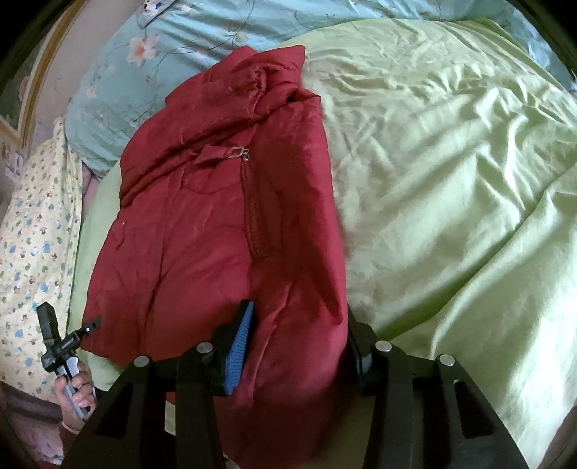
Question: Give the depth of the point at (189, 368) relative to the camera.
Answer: 0.062m.

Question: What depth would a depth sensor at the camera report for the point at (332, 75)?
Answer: 0.258m.

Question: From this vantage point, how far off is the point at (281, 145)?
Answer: 0.177m.

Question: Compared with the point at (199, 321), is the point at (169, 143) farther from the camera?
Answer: Yes.

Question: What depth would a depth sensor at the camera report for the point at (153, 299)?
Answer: 0.199m.

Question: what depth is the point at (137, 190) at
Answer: 0.330m.

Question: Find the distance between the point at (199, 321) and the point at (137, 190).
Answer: 0.333m.

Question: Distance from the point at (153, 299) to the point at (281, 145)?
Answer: 0.200m.

